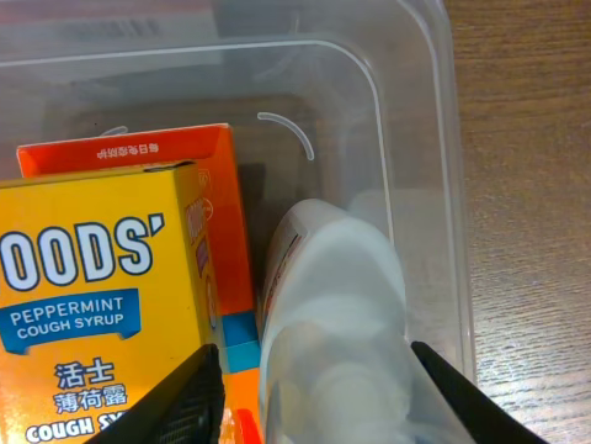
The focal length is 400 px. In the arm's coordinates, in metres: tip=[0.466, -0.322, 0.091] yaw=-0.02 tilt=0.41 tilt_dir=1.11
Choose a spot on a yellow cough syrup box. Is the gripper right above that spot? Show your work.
Yellow cough syrup box: at (68, 254)
Going straight down, the gripper lands at: (279, 274)
Offset right in the picture ~ -0.057 m
Offset up in the picture ~ 0.026 m
Picture right, in the arm's axes = (cos(yaw), sin(yaw)) = (cos(-0.02), sin(-0.02)) = (1.000, -0.020)
Picture up, in the arm's axes = (-sin(yaw), cos(yaw)) = (0.020, 1.000)
Move = offset right * picture right + offset up * picture up = -0.057 * (1.000, -0.020) + 0.026 * (0.020, 1.000) = (-0.056, 0.027) m
Goal = tip + move = (0.466, -0.322) + (-0.056, 0.027) = (0.410, -0.295) m
Length of the move = sqrt((-0.056)**2 + 0.027**2) = 0.062 m
Lined up (within 0.02 m)? 0.062 >= 0.02, so no
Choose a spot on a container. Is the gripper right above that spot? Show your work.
Container: at (323, 73)
Going straight down, the gripper lands at: (279, 274)
Offset right in the picture ~ 0.019 m
Offset up in the picture ~ 0.093 m
Picture right, in the arm's axes = (cos(yaw), sin(yaw)) = (cos(-0.02), sin(-0.02)) = (1.000, -0.020)
Picture up, in the arm's axes = (-sin(yaw), cos(yaw)) = (0.020, 1.000)
Move = offset right * picture right + offset up * picture up = 0.019 * (1.000, -0.020) + 0.093 * (0.020, 1.000) = (0.021, 0.093) m
Goal = tip + move = (0.466, -0.322) + (0.021, 0.093) = (0.487, -0.229) m
Length of the move = sqrt(0.021**2 + 0.093**2) = 0.095 m
Lined up (within 0.02 m)? 0.095 >= 0.02, so no
